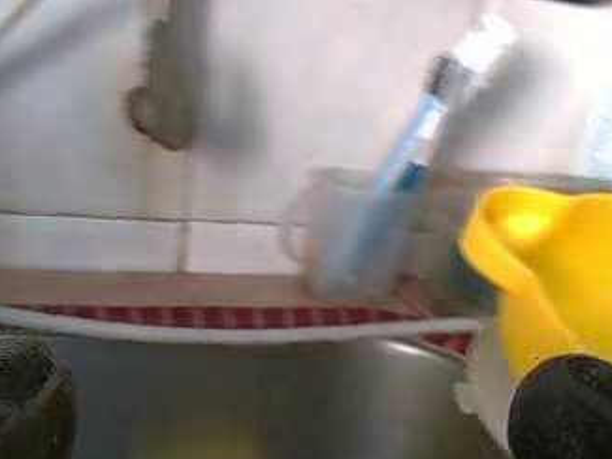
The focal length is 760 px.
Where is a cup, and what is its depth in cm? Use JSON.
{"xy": [343, 226], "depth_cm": 48.6}
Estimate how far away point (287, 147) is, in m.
0.516
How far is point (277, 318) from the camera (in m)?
0.483
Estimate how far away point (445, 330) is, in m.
0.481
